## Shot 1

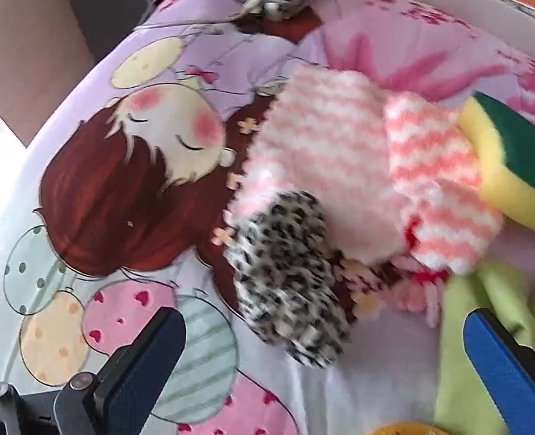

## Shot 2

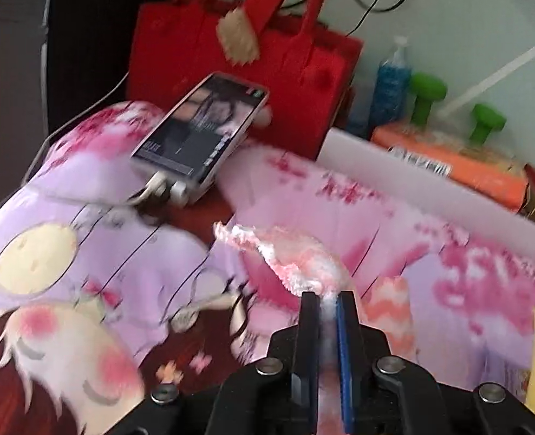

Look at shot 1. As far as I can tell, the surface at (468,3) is 0.29 m from the camera.
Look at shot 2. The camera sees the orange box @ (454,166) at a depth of 0.39 m.
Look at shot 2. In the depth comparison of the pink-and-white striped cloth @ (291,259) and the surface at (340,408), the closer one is the surface at (340,408).
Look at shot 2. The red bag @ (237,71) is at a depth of 0.39 m.
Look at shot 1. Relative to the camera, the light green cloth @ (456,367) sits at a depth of 0.13 m.
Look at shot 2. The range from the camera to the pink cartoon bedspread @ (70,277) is 0.17 m.
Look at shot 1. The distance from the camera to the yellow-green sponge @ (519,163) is 0.13 m.
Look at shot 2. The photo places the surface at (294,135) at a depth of 0.40 m.
